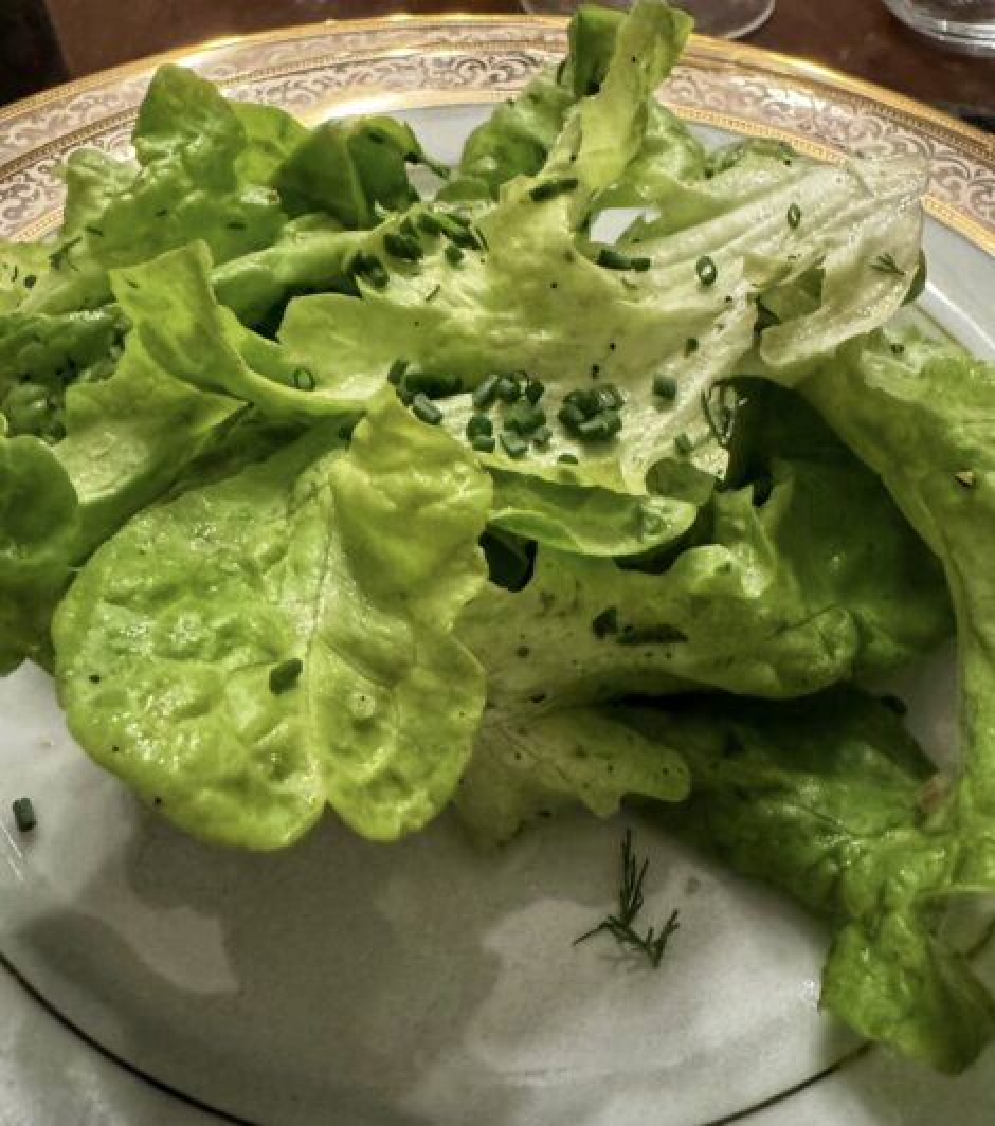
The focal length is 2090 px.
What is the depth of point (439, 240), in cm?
40.0
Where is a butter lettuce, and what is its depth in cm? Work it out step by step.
Location: (731, 589)
Opposite edges: (481, 657), (913, 534)
Apparent size = sqrt((913 - 481)^2 + (657 - 534)^2) = 449 px
Real size ≈ 8.6 cm
Distance = focal length * real size / apparent size = 2090 * 8.6 / 449 = 40.0 cm
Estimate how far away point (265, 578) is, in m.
0.366
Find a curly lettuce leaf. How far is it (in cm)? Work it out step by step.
Location: (623, 310)
Opposite edges: (280, 335), (915, 246)
Apparent size = sqrt((915 - 280)^2 + (335 - 246)^2) = 641 px
Real size ≈ 12.2 cm
Distance = focal length * real size / apparent size = 2090 * 12.2 / 641 = 39.8 cm
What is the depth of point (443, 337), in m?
0.389
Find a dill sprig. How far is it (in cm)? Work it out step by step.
Location: (631, 911)
Opposite edges: (625, 830), (653, 966)
Apparent size = sqrt((653 - 625)^2 + (966 - 830)^2) = 139 px
Real size ≈ 2.6 cm
Distance = focal length * real size / apparent size = 2090 * 2.6 / 139 = 39.1 cm
